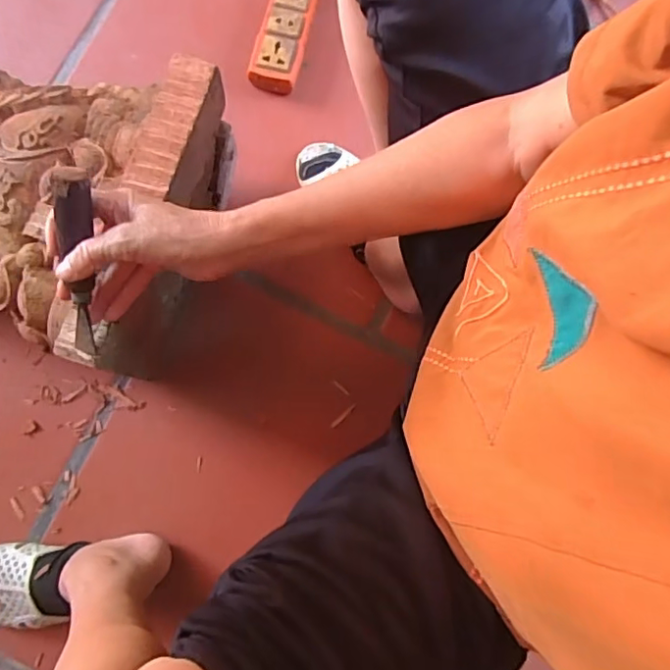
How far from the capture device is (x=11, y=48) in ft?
2.292

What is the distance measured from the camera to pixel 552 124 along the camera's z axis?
333mm

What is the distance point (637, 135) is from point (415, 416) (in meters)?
0.201

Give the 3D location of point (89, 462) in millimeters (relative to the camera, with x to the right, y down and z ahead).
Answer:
(-291, 151, 641)

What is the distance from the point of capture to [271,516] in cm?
62.4

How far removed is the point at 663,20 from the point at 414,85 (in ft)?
0.577

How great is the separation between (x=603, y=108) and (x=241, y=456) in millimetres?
505

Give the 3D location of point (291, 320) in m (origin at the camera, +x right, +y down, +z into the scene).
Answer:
(-0.055, -0.018, 0.683)

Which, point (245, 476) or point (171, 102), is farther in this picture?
point (245, 476)

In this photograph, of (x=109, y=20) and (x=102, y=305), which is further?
(x=109, y=20)

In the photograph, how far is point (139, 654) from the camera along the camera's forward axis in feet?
1.136

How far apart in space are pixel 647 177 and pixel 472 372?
15.0 cm

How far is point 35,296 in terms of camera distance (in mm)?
469

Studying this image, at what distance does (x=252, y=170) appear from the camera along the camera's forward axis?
71.6cm

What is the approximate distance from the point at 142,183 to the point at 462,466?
34.7 centimetres

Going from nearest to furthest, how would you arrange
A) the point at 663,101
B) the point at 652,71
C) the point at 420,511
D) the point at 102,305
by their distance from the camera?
the point at 663,101 → the point at 652,71 → the point at 420,511 → the point at 102,305

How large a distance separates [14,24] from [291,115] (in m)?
0.395

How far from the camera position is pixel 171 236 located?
37.3cm

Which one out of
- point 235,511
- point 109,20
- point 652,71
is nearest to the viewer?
point 652,71

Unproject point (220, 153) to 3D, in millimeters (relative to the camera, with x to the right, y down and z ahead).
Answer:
(-128, -201, 598)

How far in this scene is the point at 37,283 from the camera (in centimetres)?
46.7

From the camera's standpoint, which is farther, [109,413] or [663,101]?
[109,413]

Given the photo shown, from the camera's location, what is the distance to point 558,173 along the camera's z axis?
299 millimetres
